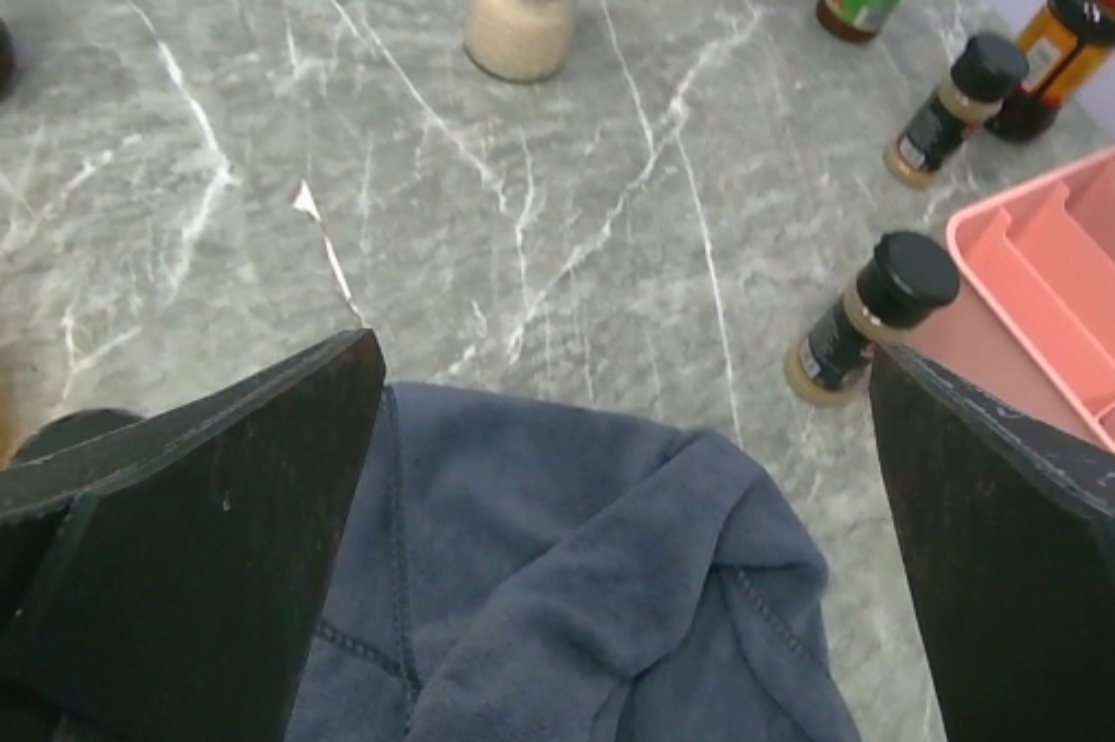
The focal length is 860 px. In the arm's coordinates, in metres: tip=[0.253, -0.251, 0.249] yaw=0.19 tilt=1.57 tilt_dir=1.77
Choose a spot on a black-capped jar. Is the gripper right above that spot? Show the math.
Black-capped jar: pixel (907, 281)
Going straight down, the gripper lands at: (458, 641)
Error right in the picture ≈ 0.157 m
Error up in the picture ≈ 0.145 m
Picture right, in the arm's axes = (cos(yaw), sin(yaw)) = (cos(0.19), sin(0.19)) = (0.982, 0.189)
Picture up, in the arm's axes = (-sin(yaw), cos(yaw)) = (-0.189, 0.982)
Move = error right * picture right + error up * picture up = 0.157 * (0.982, 0.189) + 0.145 * (-0.189, 0.982) = (0.127, 0.172) m
New position = tip + move = (0.253, -0.251) + (0.127, 0.172) = (0.380, -0.079) m
Distance to move = sqrt(0.127^2 + 0.172^2) = 0.214 m
Lined up (within 0.02 m)? 0.214 >= 0.02, so no
